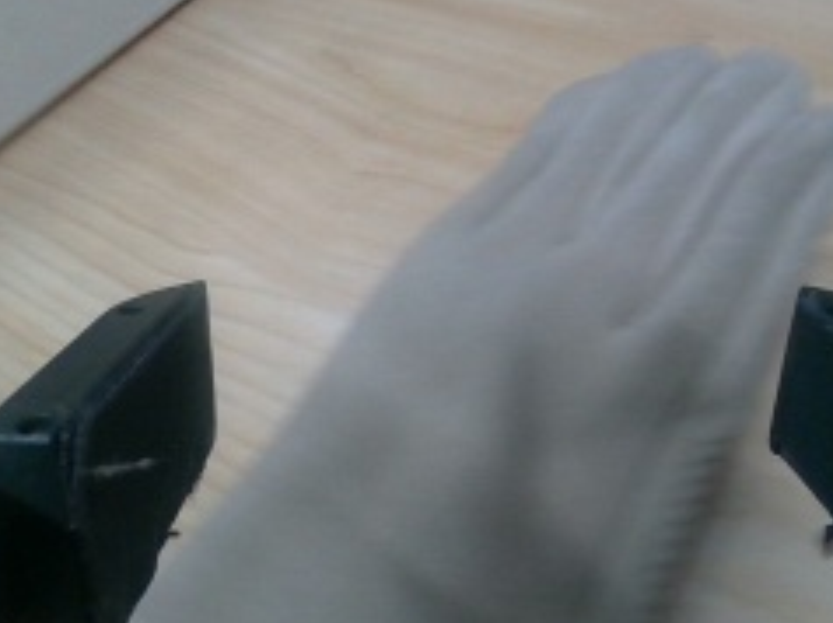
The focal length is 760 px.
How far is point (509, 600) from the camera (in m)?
0.142
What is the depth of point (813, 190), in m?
0.196
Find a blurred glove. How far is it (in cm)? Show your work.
Position in the image: (554, 418)
Edge pixels: (354, 316), (683, 566)
Size in the image = sqrt((683 - 354)^2 + (566 - 316)^2) = 413 px
Physical size ≈ 9.6 cm
Distance = focal length * physical size / size in the image = 760 * 9.6 / 413 = 17.7 cm
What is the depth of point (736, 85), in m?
0.217
